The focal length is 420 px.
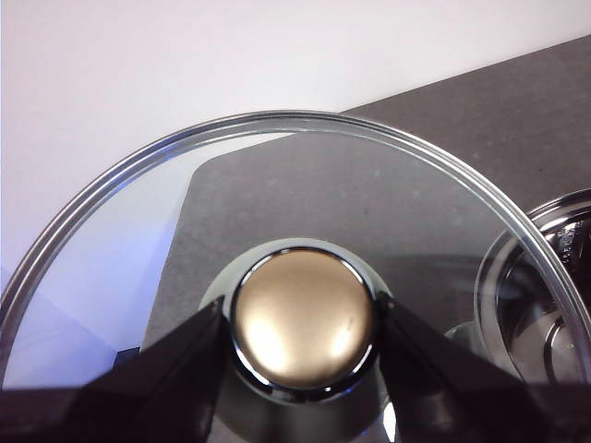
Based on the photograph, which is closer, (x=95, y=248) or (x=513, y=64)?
(x=513, y=64)

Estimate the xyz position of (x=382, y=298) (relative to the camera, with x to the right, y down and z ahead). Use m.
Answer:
(0.024, 0.022, 0.123)

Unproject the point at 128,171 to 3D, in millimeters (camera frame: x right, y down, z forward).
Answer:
(-63, -18, 152)

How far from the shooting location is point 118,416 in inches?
2.60

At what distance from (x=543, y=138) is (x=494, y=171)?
0.087 m

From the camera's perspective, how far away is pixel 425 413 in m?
0.091

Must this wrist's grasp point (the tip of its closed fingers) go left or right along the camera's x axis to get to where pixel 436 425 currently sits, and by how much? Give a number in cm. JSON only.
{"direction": "right", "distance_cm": 2.7}

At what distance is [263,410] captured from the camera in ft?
0.356

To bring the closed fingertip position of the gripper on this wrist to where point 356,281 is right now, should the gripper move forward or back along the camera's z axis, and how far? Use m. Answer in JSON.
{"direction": "back", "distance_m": 0.023}

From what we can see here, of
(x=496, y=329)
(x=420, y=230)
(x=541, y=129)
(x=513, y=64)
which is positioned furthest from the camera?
(x=513, y=64)

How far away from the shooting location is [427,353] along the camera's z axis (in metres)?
0.091

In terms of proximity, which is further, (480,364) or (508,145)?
(508,145)

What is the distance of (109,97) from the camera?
2.582 feet

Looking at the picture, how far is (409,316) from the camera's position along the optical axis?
0.113 meters

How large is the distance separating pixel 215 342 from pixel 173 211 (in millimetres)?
870

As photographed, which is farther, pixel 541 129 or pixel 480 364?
pixel 541 129

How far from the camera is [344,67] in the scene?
75.4 centimetres

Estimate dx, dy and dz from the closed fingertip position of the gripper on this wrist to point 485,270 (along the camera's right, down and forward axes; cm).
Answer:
(15.1, 1.4, 21.5)

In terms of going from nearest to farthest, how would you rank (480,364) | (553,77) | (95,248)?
(480,364), (553,77), (95,248)

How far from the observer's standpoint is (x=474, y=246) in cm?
52.6

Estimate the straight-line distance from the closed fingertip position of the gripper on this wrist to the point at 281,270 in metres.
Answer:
0.025

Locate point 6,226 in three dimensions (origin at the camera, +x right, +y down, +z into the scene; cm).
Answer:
(-71.6, 1.1, 101.6)

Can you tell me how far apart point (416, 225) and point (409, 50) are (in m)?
0.342

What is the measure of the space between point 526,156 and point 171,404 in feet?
2.061

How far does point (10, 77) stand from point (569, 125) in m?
0.929

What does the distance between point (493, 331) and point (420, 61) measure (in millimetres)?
574

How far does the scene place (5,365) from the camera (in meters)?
0.150
